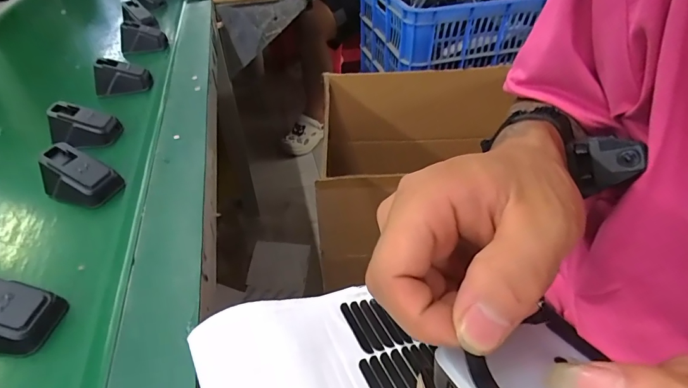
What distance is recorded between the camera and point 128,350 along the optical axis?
24.7 cm

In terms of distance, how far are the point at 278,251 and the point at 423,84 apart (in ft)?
2.09

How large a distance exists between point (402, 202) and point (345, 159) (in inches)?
32.16

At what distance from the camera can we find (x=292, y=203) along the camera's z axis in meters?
1.36

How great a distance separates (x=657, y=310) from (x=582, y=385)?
20.0 cm

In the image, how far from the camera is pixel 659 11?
0.753 feet

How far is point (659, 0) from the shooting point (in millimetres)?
229

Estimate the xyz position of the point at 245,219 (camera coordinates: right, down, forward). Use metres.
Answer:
(-0.314, 0.078, 1.252)

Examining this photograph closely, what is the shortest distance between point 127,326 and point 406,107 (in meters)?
0.75

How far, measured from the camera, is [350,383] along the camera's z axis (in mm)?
230

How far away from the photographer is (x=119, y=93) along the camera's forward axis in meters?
0.51

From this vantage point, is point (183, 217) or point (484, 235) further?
point (183, 217)

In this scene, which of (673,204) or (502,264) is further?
(673,204)

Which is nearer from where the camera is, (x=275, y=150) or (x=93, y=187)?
(x=93, y=187)

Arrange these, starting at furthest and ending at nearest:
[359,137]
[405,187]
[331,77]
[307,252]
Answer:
[307,252], [359,137], [331,77], [405,187]

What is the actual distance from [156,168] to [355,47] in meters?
1.66

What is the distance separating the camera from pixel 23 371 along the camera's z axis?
0.25 m

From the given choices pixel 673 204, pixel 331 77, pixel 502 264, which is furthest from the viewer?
pixel 331 77

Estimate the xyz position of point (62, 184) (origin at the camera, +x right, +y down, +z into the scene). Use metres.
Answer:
(-0.253, -0.008, 0.343)

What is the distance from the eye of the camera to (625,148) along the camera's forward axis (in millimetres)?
254

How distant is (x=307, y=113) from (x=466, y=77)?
842 mm

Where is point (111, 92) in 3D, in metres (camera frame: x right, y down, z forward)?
(-0.306, -0.134, 0.504)

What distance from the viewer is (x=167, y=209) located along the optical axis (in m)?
0.34
